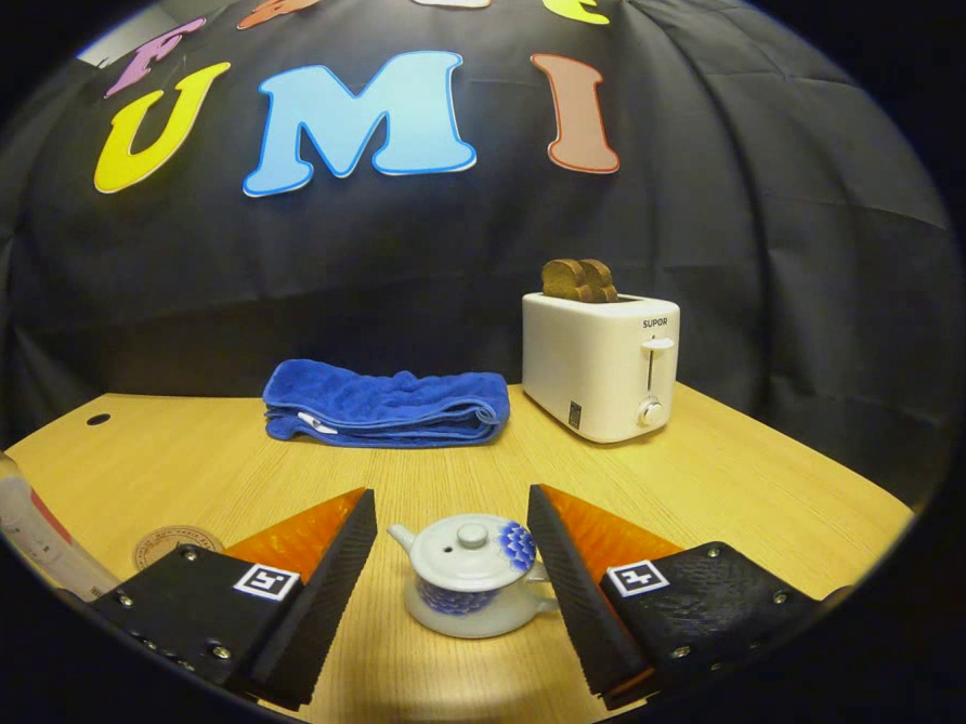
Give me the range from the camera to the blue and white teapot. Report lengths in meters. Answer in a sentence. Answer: The distance from the camera to the blue and white teapot comes out to 0.108 m.
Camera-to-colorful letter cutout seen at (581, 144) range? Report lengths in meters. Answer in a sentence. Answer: Looking through the camera, the colorful letter cutout seen at (581, 144) is about 0.485 m away.
